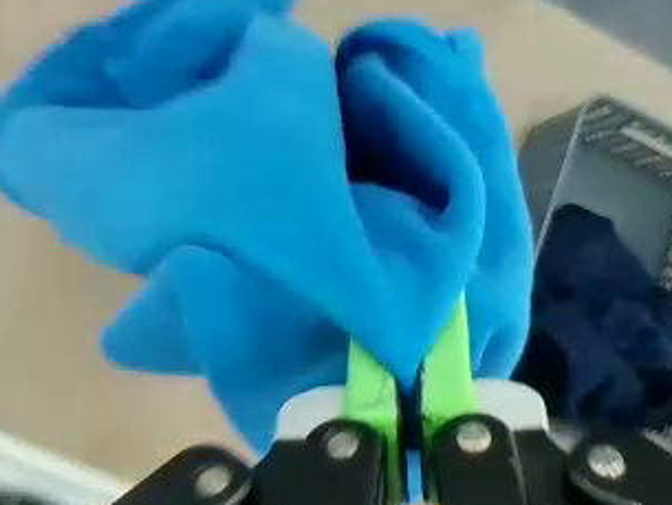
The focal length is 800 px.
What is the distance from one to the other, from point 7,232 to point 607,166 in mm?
601

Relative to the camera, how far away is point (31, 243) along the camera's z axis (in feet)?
2.264

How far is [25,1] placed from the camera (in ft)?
2.225

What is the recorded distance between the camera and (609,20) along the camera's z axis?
1800 mm

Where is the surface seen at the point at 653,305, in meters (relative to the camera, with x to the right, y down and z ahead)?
(0.272, 0.050, 0.654)

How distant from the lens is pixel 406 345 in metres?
0.129

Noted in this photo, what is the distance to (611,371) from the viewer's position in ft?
2.016

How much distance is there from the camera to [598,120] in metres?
0.734

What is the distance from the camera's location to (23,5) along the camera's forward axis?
0.678m

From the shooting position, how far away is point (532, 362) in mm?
683

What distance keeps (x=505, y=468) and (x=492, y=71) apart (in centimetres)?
72.1

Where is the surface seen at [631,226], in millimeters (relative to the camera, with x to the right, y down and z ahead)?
(315, -25, 817)

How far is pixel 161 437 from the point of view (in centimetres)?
72.1

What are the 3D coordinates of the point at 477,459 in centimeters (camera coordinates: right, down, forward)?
(1.9, 2.8, 10.5)
